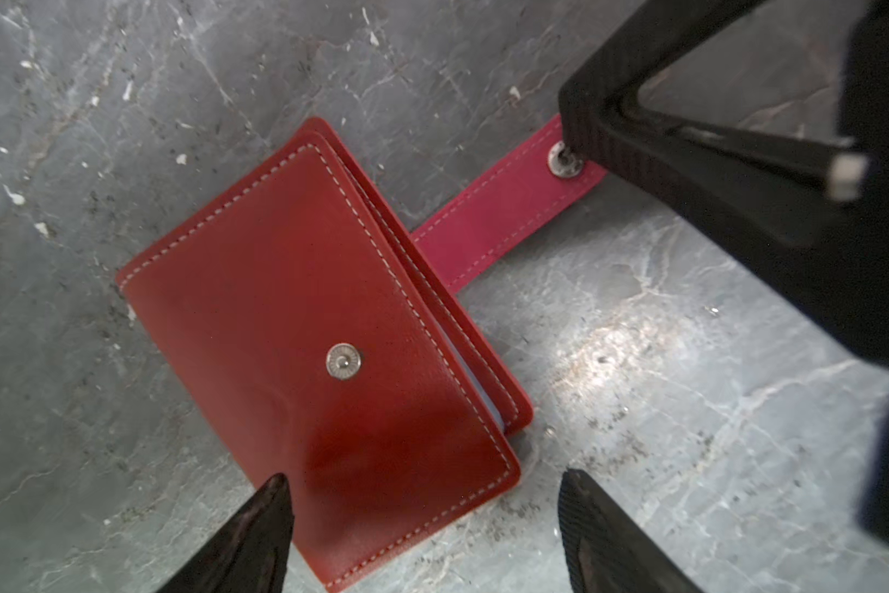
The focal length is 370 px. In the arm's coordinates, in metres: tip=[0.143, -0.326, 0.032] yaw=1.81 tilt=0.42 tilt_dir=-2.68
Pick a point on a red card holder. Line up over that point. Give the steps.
Red card holder: pixel (295, 271)
Where the gripper would land: (425, 493)
Offset right in the image ≈ -0.034 m
Offset up in the image ≈ 0.057 m
Image right, in the arm's axes = (cos(yaw), sin(yaw)) = (cos(1.81), sin(1.81)) = (-0.237, 0.972)
Image up, in the arm's axes = (-sin(yaw), cos(yaw)) = (-0.972, -0.237)
Move = offset right × image right + offset up × image up = -0.034 × (-0.237, 0.972) + 0.057 × (-0.972, -0.237) = (-0.047, -0.047) m
New position = tip + move = (0.143, -0.326) + (-0.047, -0.047) = (0.096, -0.373) m
Length of the move = √((-0.047)² + (-0.047)²) = 0.066 m
Lined up to begin with (within 0.02 m)? 0.066 ≥ 0.02, so no
